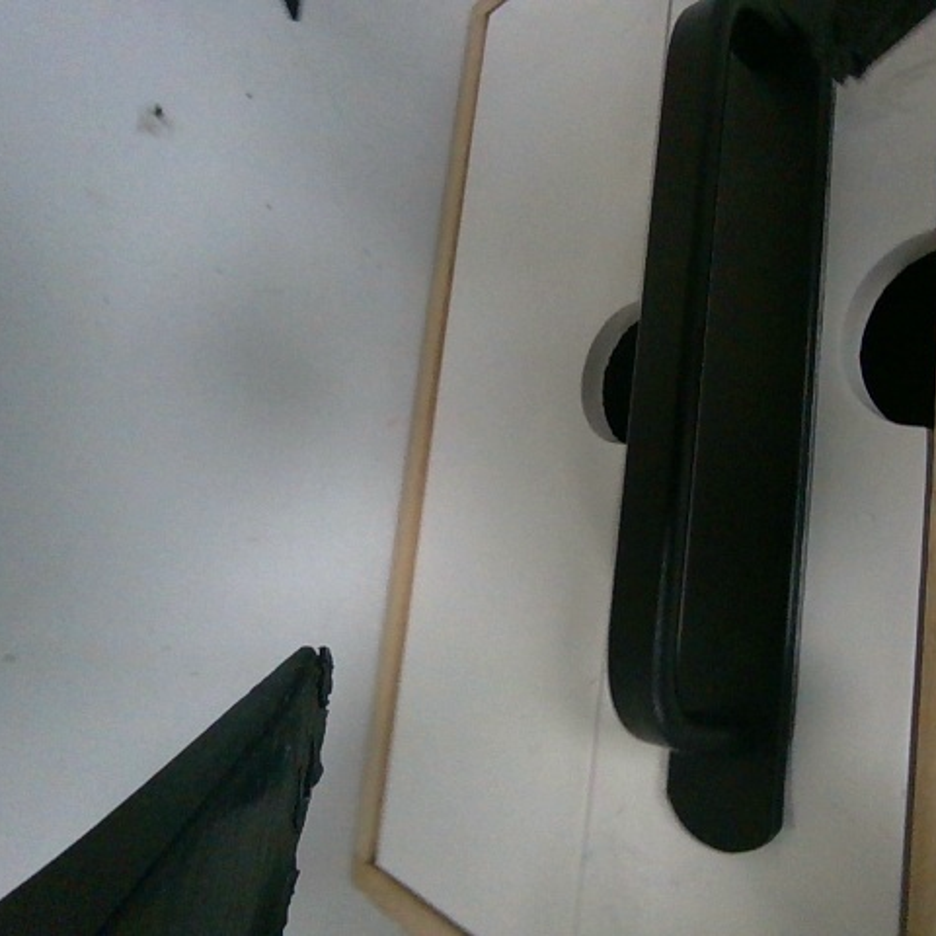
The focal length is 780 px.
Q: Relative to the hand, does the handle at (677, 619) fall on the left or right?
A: right
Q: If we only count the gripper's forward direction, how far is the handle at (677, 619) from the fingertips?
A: ~3.7 cm
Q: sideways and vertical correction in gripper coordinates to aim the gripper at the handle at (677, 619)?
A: 1.6 cm to the right and 2.6 cm down
